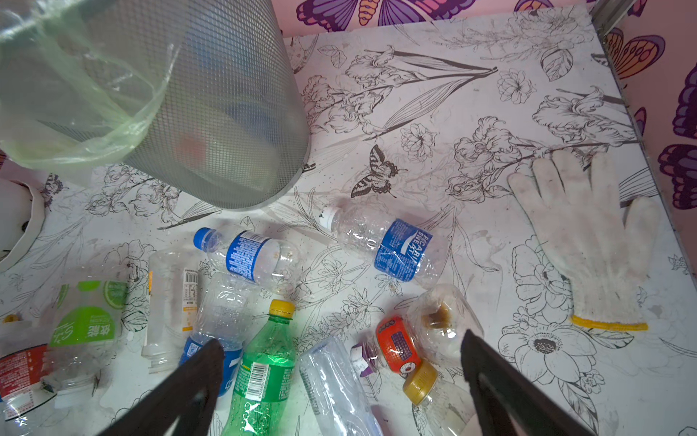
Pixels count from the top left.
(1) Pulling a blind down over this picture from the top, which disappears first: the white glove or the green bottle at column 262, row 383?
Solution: the white glove
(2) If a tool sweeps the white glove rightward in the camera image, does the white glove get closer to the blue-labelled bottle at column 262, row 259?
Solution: no
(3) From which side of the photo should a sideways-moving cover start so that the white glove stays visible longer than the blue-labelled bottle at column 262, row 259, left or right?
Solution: left
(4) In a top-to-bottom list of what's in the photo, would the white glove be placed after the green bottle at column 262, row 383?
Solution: no
